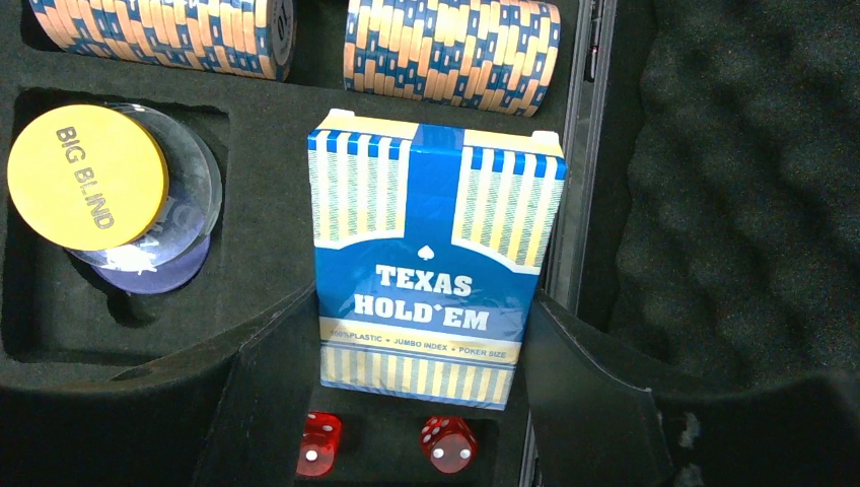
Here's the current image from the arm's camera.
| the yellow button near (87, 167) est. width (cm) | 4.8 |
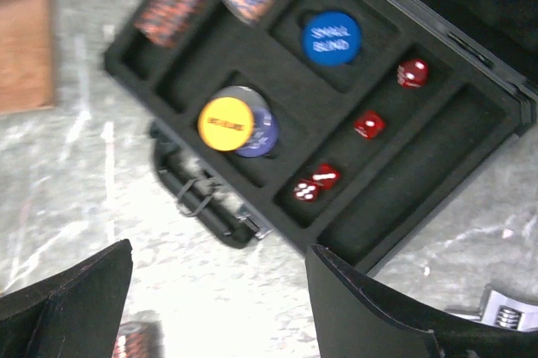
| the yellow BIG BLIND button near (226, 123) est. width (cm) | 5.2 |
